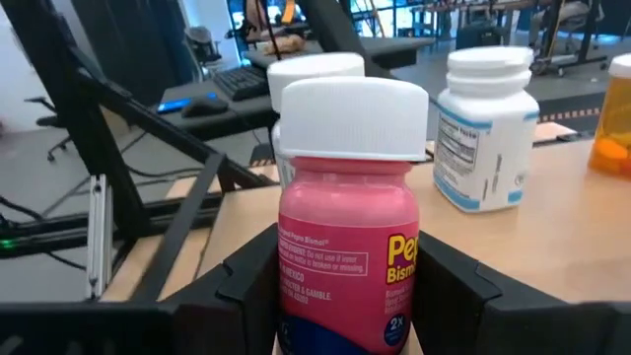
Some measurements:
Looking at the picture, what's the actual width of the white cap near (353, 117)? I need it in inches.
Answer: Around 0.7 inches.
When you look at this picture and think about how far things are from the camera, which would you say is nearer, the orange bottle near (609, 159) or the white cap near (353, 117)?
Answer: The white cap.
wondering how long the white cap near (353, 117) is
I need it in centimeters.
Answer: Around 3.5 centimeters.
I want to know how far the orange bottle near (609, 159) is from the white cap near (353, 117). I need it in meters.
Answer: Around 0.212 meters.
